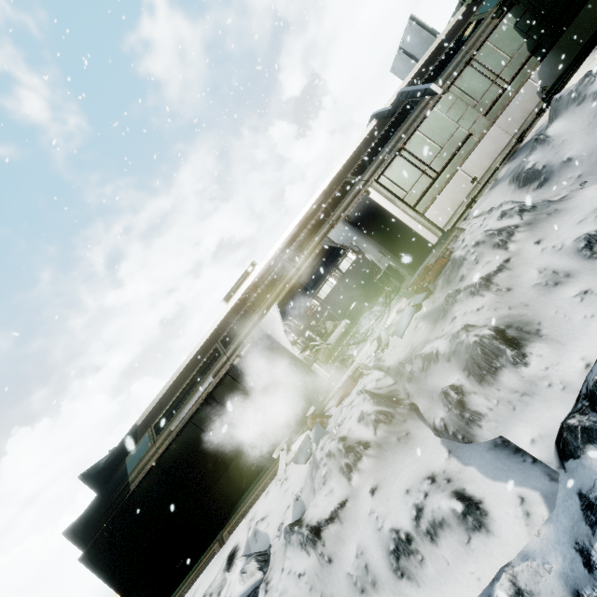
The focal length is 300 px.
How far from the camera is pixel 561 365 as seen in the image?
3.74m

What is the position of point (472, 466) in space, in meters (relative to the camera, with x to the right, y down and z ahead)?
(2.17, 2.10, 3.72)

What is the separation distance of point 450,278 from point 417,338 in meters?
1.46

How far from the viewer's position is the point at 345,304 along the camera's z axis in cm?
1739

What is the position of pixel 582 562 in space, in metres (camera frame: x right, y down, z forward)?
(2.28, 2.12, 2.40)

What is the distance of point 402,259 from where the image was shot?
920 centimetres

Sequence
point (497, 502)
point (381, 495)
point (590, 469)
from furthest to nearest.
point (381, 495)
point (497, 502)
point (590, 469)

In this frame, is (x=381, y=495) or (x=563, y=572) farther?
(x=381, y=495)

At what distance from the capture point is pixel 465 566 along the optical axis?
10.2ft

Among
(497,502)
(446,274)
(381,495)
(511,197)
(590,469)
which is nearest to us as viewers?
(590,469)

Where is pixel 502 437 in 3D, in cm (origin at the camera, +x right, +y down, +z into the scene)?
(257, 175, 376)

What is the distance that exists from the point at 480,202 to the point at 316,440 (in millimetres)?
8102

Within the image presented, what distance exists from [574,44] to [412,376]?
472 inches

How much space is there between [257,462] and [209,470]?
57.5 inches

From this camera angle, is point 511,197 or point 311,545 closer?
point 311,545

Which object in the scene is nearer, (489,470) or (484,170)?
(489,470)

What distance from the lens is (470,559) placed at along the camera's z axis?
10.2 ft

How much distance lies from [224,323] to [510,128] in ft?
37.9

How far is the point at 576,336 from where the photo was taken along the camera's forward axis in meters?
3.82

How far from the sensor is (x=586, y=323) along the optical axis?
12.5 ft

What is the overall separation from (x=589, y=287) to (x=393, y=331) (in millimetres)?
3854

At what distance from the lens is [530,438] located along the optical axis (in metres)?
3.54

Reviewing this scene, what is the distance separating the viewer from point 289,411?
29.5ft
